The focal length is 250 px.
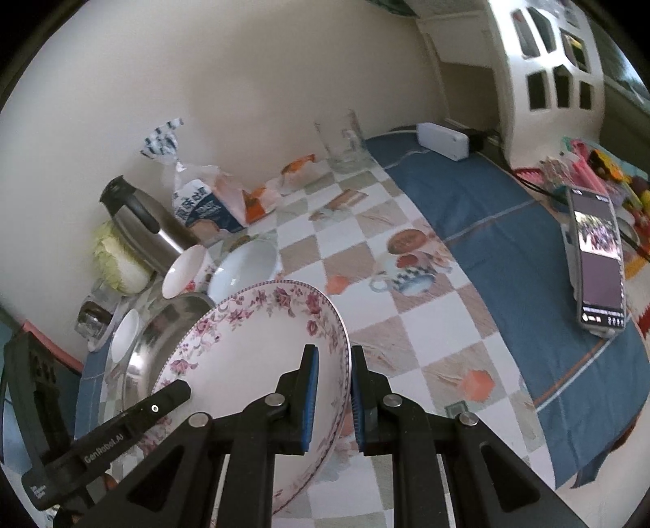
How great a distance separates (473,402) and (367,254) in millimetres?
215

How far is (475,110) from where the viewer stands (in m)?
0.44

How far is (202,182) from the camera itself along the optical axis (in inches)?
15.65

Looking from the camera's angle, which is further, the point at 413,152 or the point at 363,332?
the point at 413,152

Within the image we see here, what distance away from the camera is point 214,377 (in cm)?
17.8

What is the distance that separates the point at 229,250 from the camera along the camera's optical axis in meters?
0.45

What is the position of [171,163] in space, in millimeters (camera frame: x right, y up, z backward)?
(-336, 261, -406)

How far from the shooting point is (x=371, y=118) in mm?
484

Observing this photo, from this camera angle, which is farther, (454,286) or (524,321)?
(454,286)

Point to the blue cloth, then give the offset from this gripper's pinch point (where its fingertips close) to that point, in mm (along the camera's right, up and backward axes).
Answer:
(488, 228), offset (199, 110, -134)

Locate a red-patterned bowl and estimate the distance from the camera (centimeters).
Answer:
[183,272], 40.9 centimeters

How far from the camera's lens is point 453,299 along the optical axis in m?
0.23

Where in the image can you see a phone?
(599, 260)

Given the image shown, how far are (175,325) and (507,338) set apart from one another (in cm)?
43.5

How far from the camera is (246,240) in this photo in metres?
0.45

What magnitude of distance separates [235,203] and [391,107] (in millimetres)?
419

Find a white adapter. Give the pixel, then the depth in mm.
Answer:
[443, 140], 360 mm

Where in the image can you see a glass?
[341, 142]

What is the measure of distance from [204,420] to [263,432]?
2.1cm

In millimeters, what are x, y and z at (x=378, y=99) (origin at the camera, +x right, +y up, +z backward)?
(114, 429, -448)

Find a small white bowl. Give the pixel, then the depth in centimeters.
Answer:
(124, 337), 38.4 centimeters

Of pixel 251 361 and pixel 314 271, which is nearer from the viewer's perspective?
pixel 251 361

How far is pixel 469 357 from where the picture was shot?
0.20m
